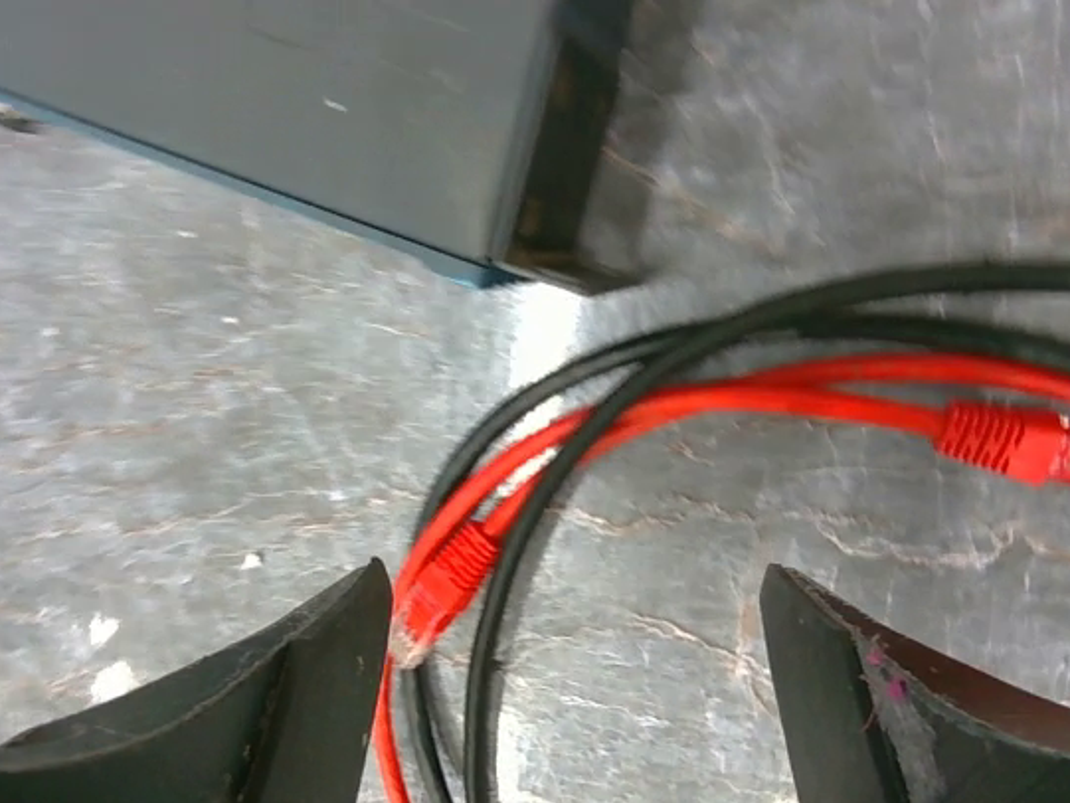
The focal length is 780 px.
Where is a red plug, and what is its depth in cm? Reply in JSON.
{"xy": [1035, 446], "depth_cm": 15.5}
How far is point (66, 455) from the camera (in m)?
0.250
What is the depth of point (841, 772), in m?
0.104
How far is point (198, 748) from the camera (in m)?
0.075
